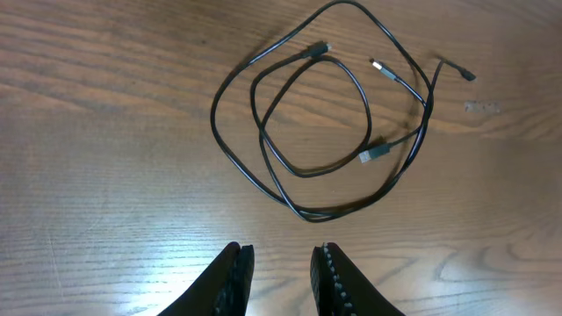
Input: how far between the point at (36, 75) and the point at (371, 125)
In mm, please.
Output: They're about 340 mm apart.
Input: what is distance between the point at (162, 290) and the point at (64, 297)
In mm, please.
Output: I get 81 mm.
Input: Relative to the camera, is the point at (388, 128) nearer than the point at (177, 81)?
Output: No.
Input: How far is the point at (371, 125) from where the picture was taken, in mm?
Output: That's 360 mm.
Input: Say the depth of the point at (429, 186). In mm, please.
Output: It's roughly 407 mm from the lens.
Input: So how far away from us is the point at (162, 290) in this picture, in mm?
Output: 282 mm from the camera.
